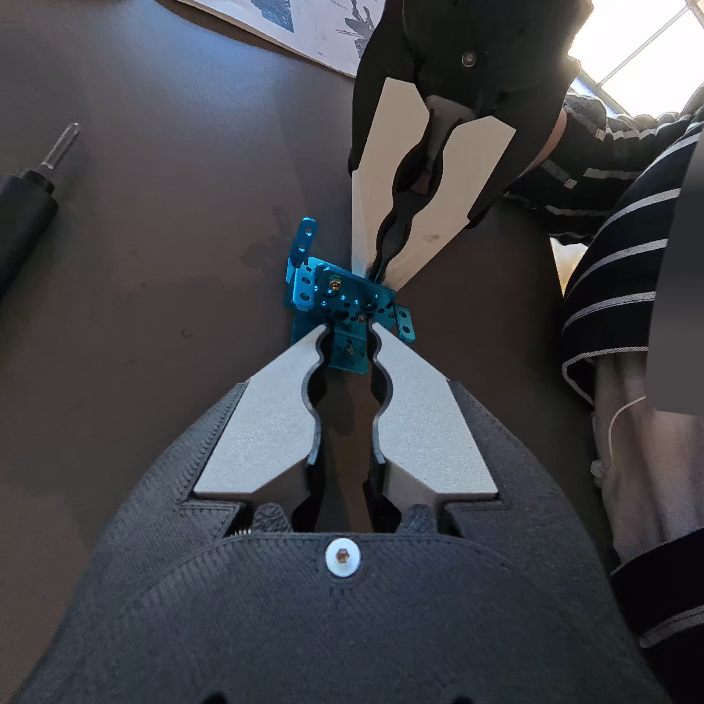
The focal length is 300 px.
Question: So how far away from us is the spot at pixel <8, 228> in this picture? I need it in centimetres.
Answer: Maybe 10.1 centimetres.

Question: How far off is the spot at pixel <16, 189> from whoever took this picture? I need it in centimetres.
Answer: It's 10.3 centimetres away.

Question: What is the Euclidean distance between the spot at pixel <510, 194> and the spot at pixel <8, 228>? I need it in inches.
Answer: My estimate is 12.5 inches.

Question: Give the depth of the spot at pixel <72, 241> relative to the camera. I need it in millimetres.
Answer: I'd estimate 120 millimetres.

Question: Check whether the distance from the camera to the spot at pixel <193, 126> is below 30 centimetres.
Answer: Yes.

